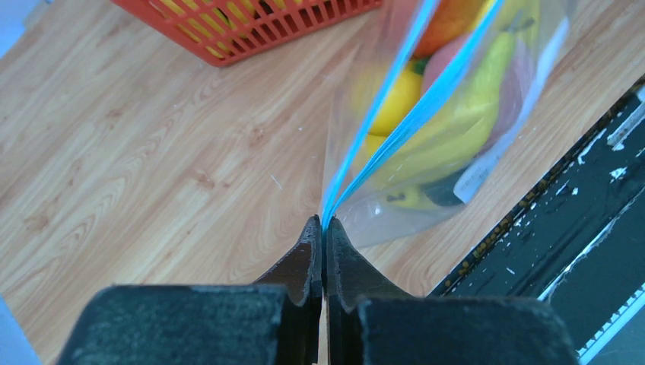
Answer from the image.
The photo places the spot at <47, 309> at a depth of 0.435 meters.
Seen from the camera, the spot at <157, 159> lies at a depth of 0.438 meters.
Between the spot at <26, 123> and the spot at <77, 42>, the distance is 0.147 meters.
Comparing the spot at <256, 125> with the spot at <77, 42>, the object at greater depth is the spot at <77, 42>.
